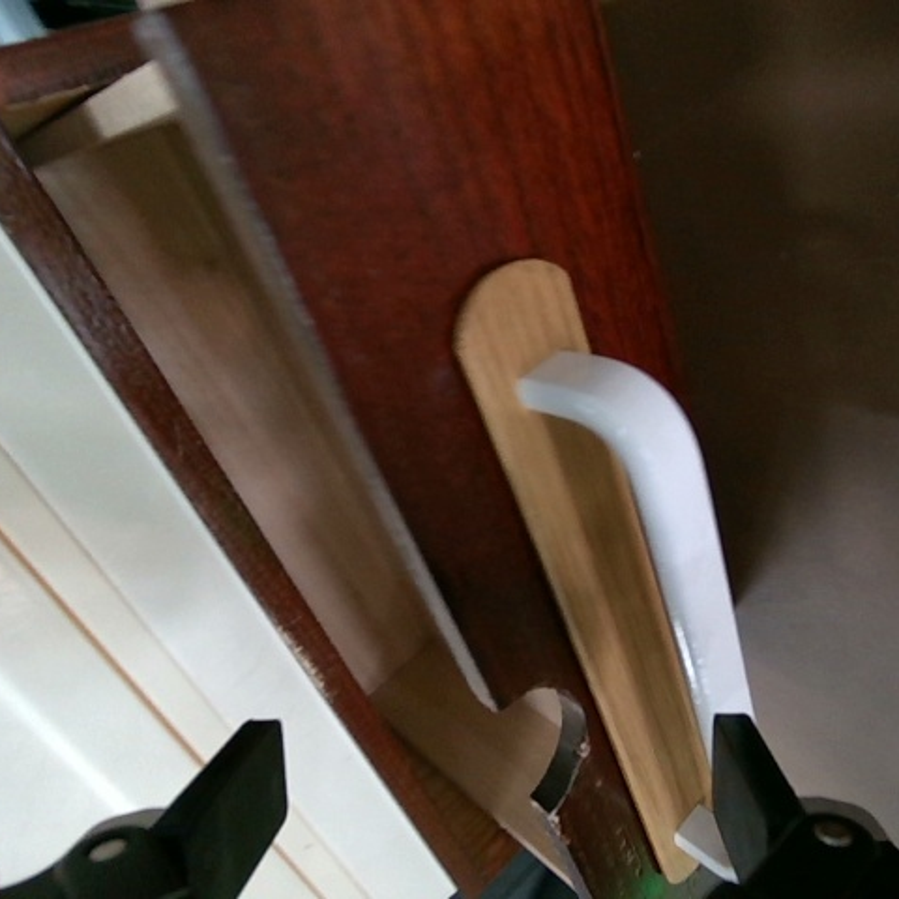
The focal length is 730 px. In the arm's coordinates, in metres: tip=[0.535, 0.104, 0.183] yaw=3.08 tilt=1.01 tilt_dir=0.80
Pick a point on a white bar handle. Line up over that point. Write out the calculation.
White bar handle: pixel (663, 506)
Spot straight below the gripper: (507, 679)
Error right in the image ≈ 0.013 m
Error up in the image ≈ 0.049 m
Image right, in the arm's axes = (cos(yaw), sin(yaw)) = (cos(3.08), sin(3.08)) = (-0.998, 0.062)
Image up, in the arm's axes = (-sin(yaw), cos(yaw)) = (-0.062, -0.998)
Move = error right × image right + error up × image up = 0.013 × (-0.998, 0.062) + 0.049 × (-0.062, -0.998) = (-0.016, -0.048) m
New position = tip + move = (0.535, 0.104) + (-0.016, -0.048) = (0.519, 0.056) m
Distance to move = √((-0.016)² + (-0.048)²) = 0.051 m
Lined up before the move (within 0.02 m)? 0.051 ≥ 0.02, so no
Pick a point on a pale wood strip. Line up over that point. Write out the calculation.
Pale wood strip: pixel (570, 544)
Spot straight below the gripper: (507, 679)
Error right in the image ≈ -0.005 m (as if seen from straight overhead; perspective puts the point's pixel right of the landing spot)
Error up in the image ≈ 0.025 m
Image right, in the arm's axes = (cos(yaw), sin(yaw)) = (cos(3.08), sin(3.08)) = (-0.998, 0.062)
Image up, in the arm's axes = (-sin(yaw), cos(yaw)) = (-0.062, -0.998)
Move = error right × image right + error up × image up = -0.005 × (-0.998, 0.062) + 0.025 × (-0.062, -0.998) = (0.003, -0.025) m
New position = tip + move = (0.535, 0.104) + (0.003, -0.025) = (0.538, 0.079) m
Distance to move = √(0.003² + (-0.025)²) = 0.025 m
Lined up before the move (within 0.02 m)? 0.025 ≥ 0.02, so no
